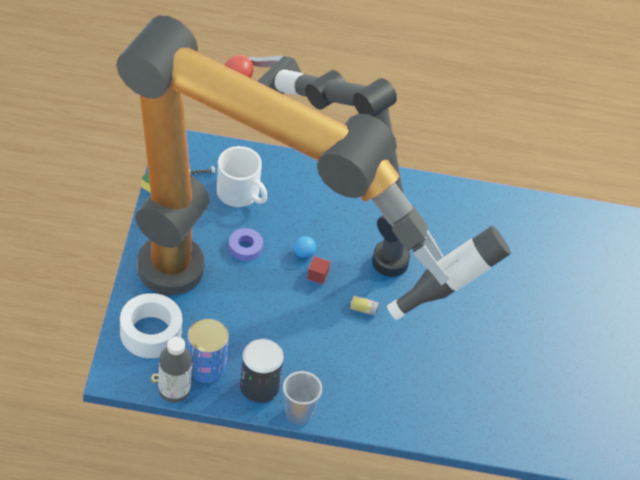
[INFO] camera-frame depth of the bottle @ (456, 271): 11 ft.
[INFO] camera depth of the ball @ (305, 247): 12 ft.
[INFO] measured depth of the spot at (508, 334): 12 ft.
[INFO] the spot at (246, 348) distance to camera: 11 ft.
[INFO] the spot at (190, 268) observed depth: 12 ft.
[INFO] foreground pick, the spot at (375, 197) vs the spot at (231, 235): The spot at (375, 197).
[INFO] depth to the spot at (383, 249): 12 ft.
